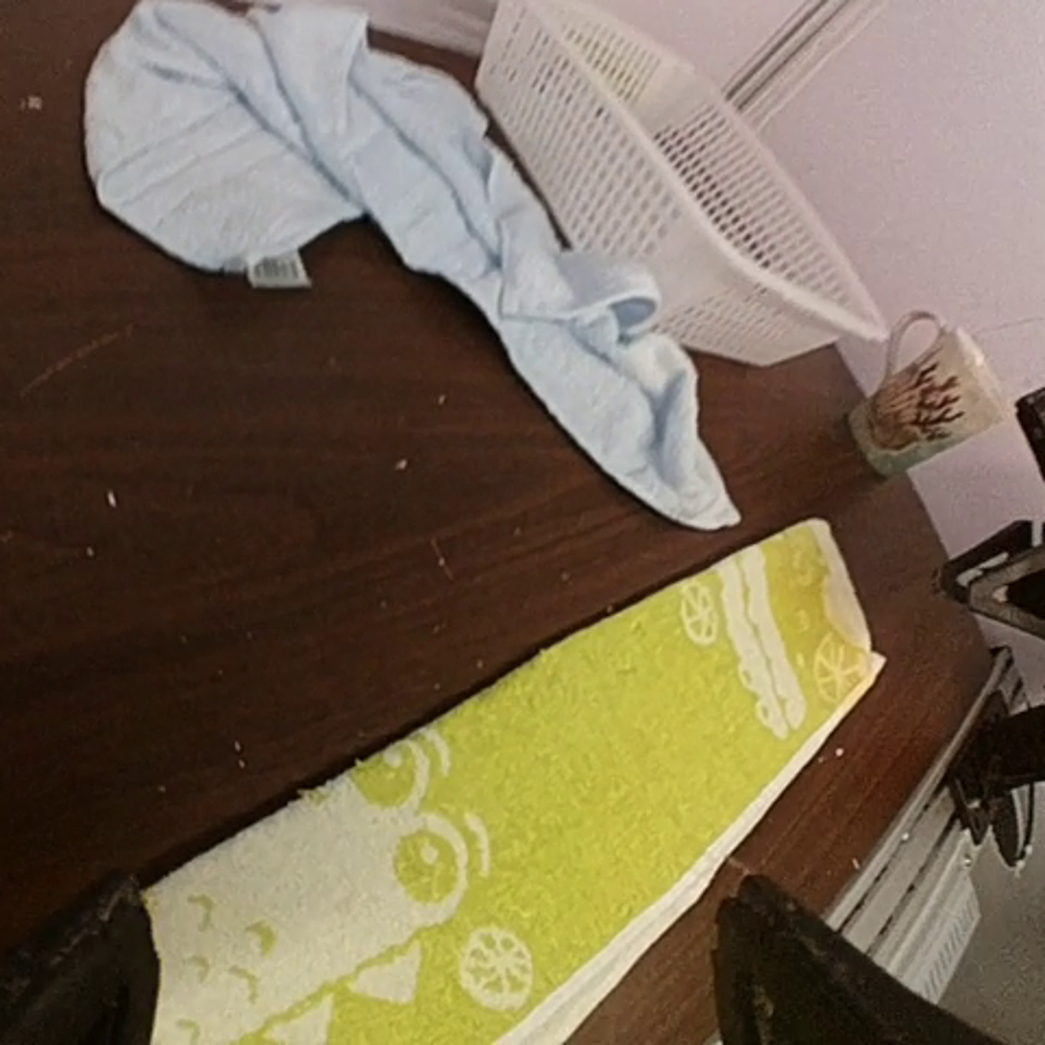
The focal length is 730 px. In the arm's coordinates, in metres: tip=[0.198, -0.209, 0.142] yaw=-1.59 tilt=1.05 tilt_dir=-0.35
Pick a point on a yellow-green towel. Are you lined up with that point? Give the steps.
Yellow-green towel: pixel (460, 893)
Where the gripper would land, going straight down: (220, 919)
Error right in the image ~ 0.081 m
Error up in the image ~ 0.014 m
Image right, in the arm's axes = (cos(yaw), sin(yaw)) = (cos(-1.59), sin(-1.59)) = (-0.019, -1.000)
Image up, in the arm's axes = (-sin(yaw), cos(yaw)) = (1.000, -0.019)
Move = error right * image right + error up * image up = 0.081 * (-0.019, -1.000) + 0.014 * (1.000, -0.019) = (0.012, -0.081) m
New position = tip + move = (0.198, -0.209) + (0.012, -0.081) = (0.210, -0.290) m
Distance to move = sqrt(0.012**2 + (-0.081)**2) = 0.082 m
Lined up (within 0.02 m)? 0.082 >= 0.02, so no
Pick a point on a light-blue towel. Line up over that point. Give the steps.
Light-blue towel: pixel (242, 136)
Where the gripper would land, going straight down: (220, 919)
Error right in the image ~ -0.055 m (as if seen from straight overhead; perspective puts the point's pixel right of the landing spot)
Error up in the image ~ 0.364 m
Image right, in the arm's axes = (cos(yaw), sin(yaw)) = (cos(-1.59), sin(-1.59)) = (-0.019, -1.000)
Image up, in the arm's axes = (-sin(yaw), cos(yaw)) = (1.000, -0.019)
Move = error right * image right + error up * image up = -0.055 * (-0.019, -1.000) + 0.364 * (1.000, -0.019) = (0.365, 0.048) m
New position = tip + move = (0.198, -0.209) + (0.365, 0.048) = (0.563, -0.161) m
Distance to move = sqrt(0.365**2 + 0.048**2) = 0.368 m
Lined up already (within 0.02 m)? 0.368 >= 0.02, so no
